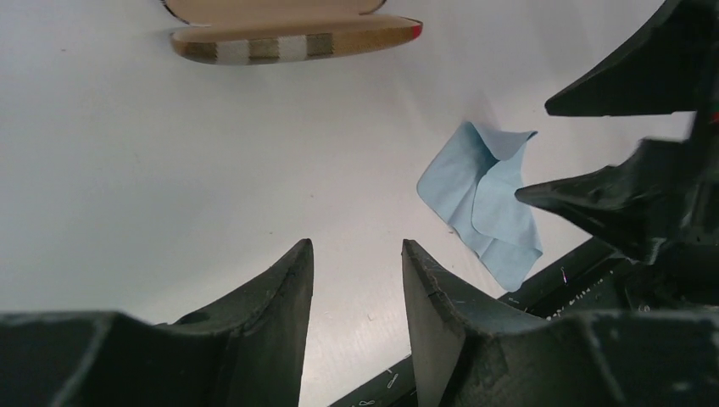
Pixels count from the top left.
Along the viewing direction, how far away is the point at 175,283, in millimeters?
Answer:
213 mm, roughly.
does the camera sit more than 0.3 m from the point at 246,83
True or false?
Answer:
false
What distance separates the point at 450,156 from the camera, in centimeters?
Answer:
It's 30.3 cm away.
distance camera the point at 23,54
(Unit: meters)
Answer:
Its depth is about 0.195 m.
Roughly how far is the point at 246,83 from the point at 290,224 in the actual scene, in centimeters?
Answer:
About 9.8 cm.
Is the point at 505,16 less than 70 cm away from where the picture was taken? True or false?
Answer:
true
